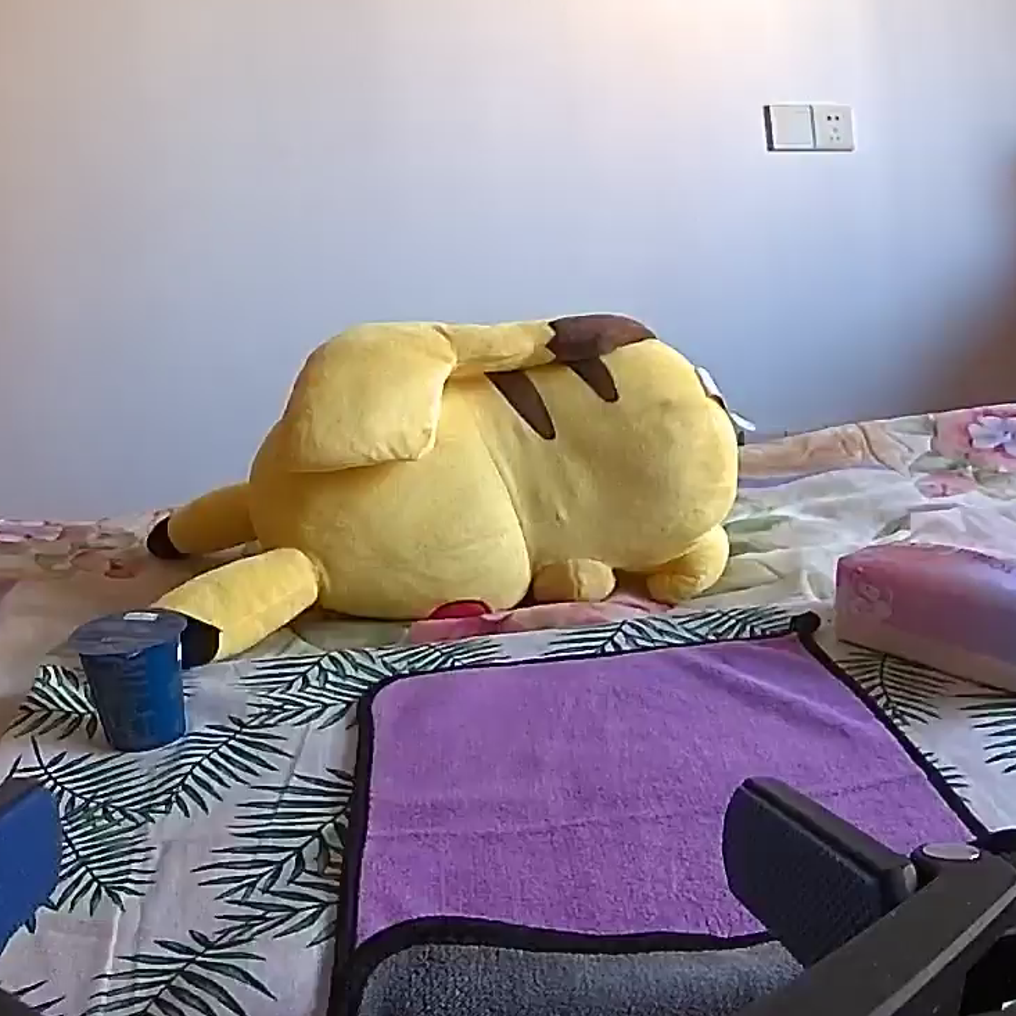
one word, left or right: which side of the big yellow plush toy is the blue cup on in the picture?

left

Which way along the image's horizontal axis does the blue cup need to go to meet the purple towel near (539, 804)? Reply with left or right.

right

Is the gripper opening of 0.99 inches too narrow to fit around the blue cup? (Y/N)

Y

